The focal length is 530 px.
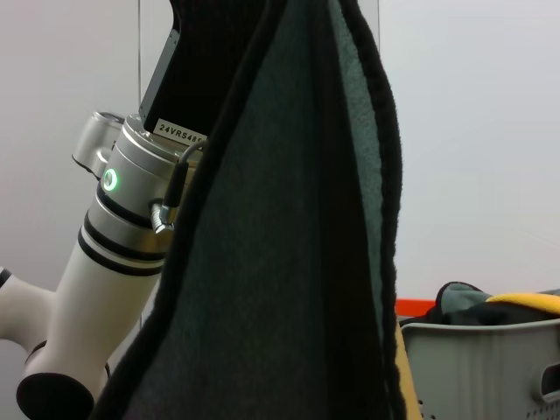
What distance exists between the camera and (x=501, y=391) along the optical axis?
41.8 centimetres

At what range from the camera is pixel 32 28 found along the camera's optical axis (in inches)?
26.48

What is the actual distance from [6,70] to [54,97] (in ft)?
0.201

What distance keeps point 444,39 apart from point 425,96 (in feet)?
0.284

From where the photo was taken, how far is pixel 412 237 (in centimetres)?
84.0

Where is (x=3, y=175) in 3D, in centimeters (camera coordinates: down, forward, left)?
(-4.4, 64.1, 33.9)

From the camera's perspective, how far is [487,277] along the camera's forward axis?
0.711 meters

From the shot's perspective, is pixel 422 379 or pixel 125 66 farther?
pixel 125 66

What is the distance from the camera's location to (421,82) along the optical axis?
2.766ft

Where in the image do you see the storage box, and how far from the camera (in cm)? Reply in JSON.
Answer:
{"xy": [472, 368], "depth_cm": 41.6}

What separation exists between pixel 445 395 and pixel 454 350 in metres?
0.039

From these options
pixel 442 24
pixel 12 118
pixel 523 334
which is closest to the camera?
pixel 523 334

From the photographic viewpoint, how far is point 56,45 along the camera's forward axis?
2.244 ft

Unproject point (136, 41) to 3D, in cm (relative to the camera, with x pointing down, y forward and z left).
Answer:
(-23.3, 73.1, 20.3)

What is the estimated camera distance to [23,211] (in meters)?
0.647

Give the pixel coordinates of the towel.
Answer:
(289, 246)

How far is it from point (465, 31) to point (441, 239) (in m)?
0.302

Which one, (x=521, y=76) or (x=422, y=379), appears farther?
(x=521, y=76)

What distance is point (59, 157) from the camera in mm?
672
